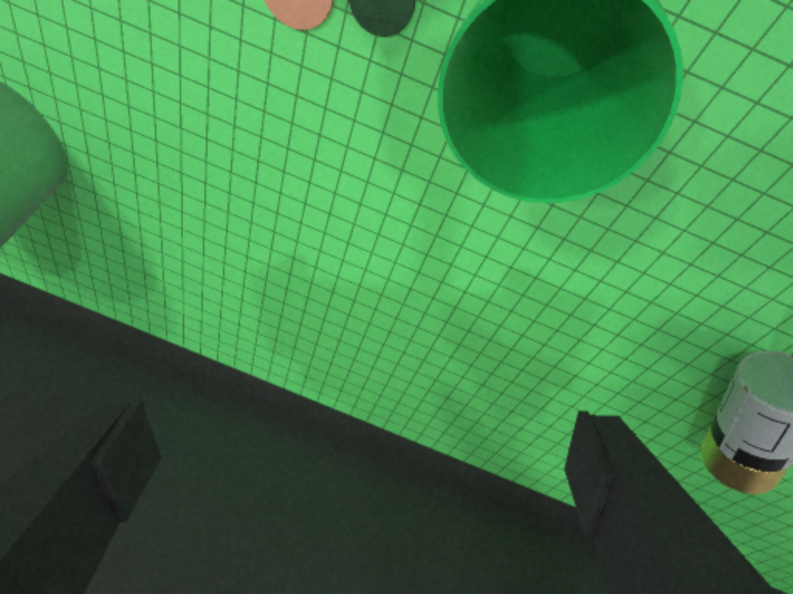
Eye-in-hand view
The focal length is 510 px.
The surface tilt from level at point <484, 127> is 86°.
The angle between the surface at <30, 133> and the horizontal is 82°.
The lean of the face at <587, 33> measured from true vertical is 90°.
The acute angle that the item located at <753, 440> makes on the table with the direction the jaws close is 82°.
